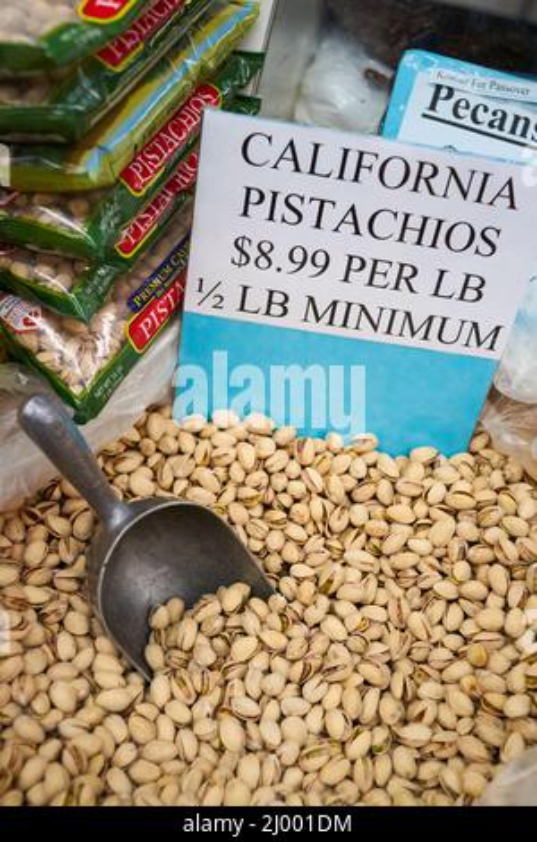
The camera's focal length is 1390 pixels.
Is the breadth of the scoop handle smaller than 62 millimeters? Yep.
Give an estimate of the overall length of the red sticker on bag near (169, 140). Best guess, 96 millimeters.
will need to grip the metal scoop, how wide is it 89 millimeters
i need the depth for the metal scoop Roughly 989 millimeters.
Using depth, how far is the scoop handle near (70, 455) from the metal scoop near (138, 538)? ~110 millimeters
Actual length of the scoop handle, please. About 101 millimeters.
